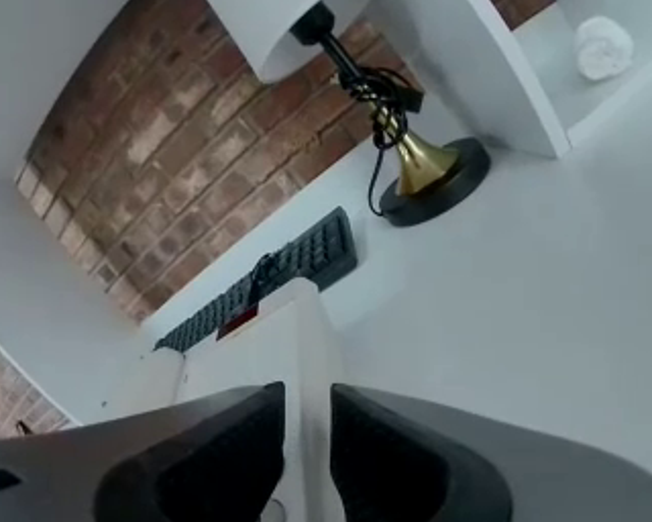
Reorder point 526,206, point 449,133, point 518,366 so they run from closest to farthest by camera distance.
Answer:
1. point 518,366
2. point 526,206
3. point 449,133

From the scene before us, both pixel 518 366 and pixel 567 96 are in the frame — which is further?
pixel 567 96

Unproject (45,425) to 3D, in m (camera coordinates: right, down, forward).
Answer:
(-1.231, 0.765, 0.990)

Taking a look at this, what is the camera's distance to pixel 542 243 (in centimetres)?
18.1

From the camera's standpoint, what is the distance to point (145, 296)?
65.1 cm

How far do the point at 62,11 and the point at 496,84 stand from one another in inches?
21.39

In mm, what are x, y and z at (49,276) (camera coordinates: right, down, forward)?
(-525, 39, 464)

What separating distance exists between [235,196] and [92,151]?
32.6 cm

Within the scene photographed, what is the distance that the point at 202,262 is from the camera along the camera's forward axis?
0.605 metres

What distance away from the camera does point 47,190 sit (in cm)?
54.4

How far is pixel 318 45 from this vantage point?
30.8cm

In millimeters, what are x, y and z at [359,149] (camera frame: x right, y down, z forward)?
(51, -163, 435)

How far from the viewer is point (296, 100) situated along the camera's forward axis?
0.471 meters

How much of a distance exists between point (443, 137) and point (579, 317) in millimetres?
291

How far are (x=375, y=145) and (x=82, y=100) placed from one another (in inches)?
23.27

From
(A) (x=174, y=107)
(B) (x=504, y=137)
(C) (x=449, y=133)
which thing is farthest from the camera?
(A) (x=174, y=107)

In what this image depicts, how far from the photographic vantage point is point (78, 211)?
1.853ft

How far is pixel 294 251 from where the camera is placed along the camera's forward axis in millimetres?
401

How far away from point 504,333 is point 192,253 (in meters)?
0.577

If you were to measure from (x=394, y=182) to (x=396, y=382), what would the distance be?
257mm

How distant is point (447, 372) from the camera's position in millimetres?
172

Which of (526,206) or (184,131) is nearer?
(526,206)

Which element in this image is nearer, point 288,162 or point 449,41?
point 449,41
